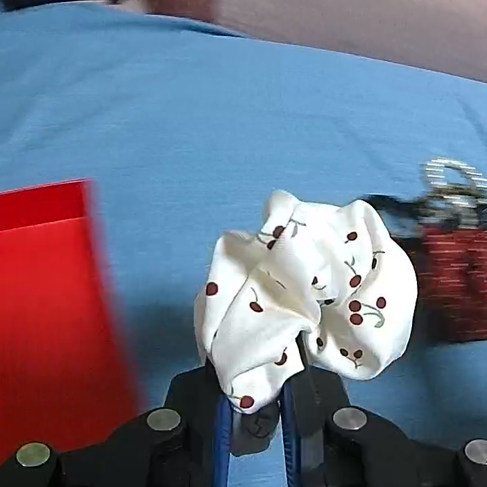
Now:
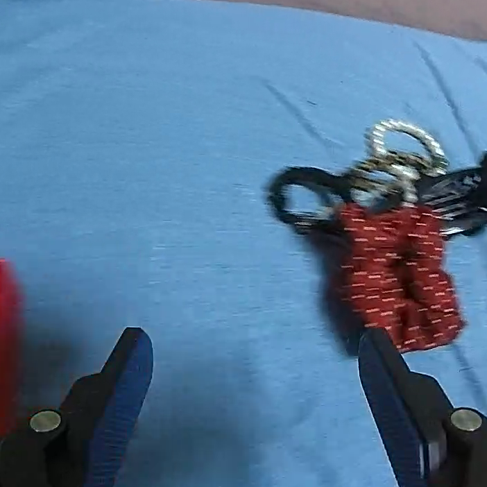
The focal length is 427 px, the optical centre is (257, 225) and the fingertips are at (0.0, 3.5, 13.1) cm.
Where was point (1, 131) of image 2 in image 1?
[98, 149]
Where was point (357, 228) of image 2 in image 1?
[433, 243]
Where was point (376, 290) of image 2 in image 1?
[449, 292]
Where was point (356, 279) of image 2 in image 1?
[434, 283]
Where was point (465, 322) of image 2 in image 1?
out of view
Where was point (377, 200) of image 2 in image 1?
[440, 223]
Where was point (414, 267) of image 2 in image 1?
[475, 275]
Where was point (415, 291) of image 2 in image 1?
[476, 293]
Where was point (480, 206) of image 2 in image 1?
out of view
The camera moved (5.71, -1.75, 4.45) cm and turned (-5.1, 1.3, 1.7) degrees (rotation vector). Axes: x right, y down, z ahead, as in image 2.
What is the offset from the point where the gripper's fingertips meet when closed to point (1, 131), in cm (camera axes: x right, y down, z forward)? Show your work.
Match in image 1: (98, 149)
Lens distortion: too large to triangulate
Depth by eye ≈ 28.0 cm
Right of the camera ≈ -19.7 cm
Down from the camera ≈ -7.2 cm
From the fingertips = (right, down, depth) − fingertips = (-19.7, -7.2, 28.0) − (0.0, 3.5, 13.1) = (-19.7, -10.7, 14.9) cm
Between the fingers? no
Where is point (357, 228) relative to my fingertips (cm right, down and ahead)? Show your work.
Match in image 1: (433, 243)
Lens distortion: too large to triangulate
Depth by eye ≈ 23.1 cm
Right of the camera = (x − centre x) × depth ÷ focal length = (357 − 257) × 23.1 ÷ 427 = 5.4 cm
Down from the camera = (y − centre y) × depth ÷ focal length = (228 − 225) × 23.1 ÷ 427 = 0.2 cm
From the fingertips = (right, down, depth) − fingertips = (5.4, 0.2, 23.1) − (0.0, 3.5, 13.1) = (5.4, -3.3, 10.0) cm
Between the fingers? no
